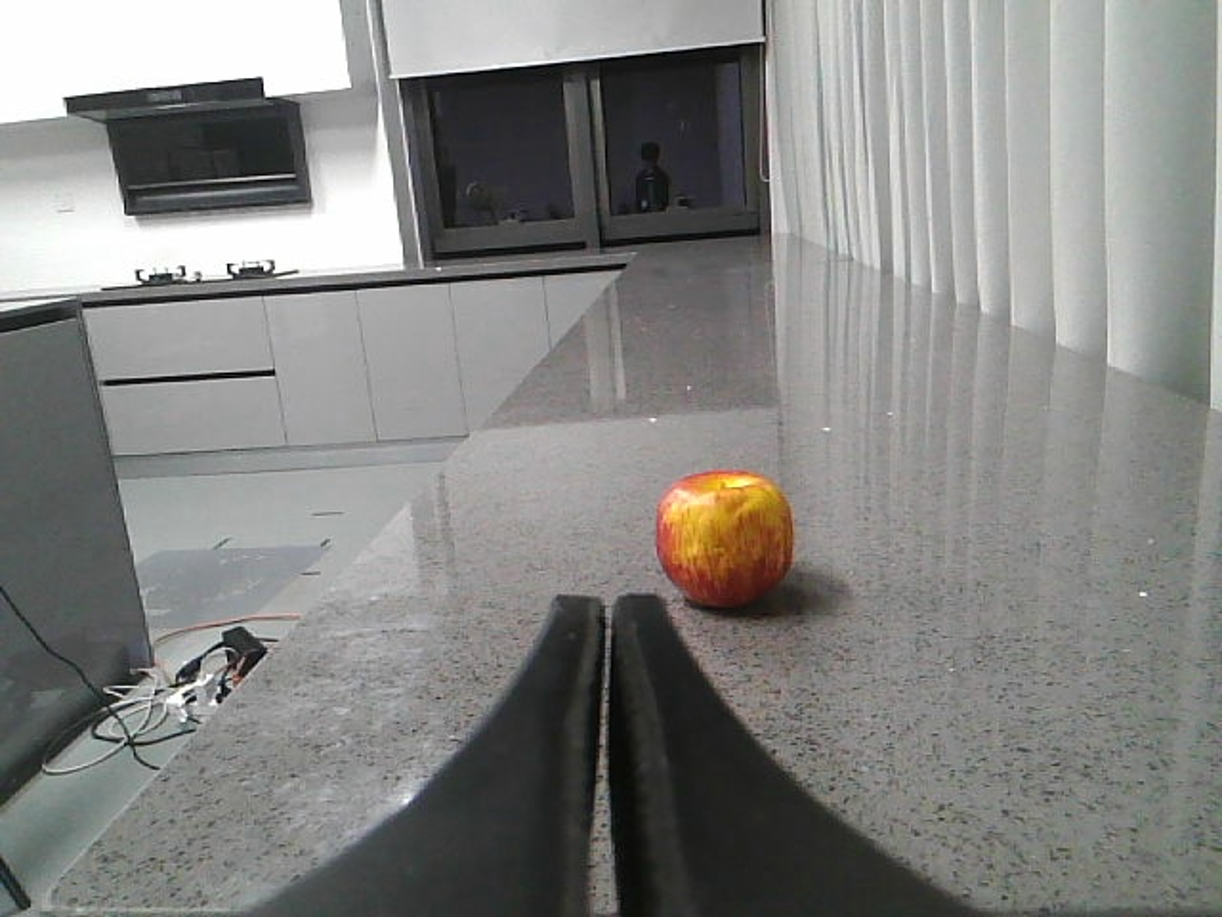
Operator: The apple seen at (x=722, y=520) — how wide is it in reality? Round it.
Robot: It measures about 7 centimeters.
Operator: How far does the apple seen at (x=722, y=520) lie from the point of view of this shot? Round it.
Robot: About 47 centimeters from the camera.
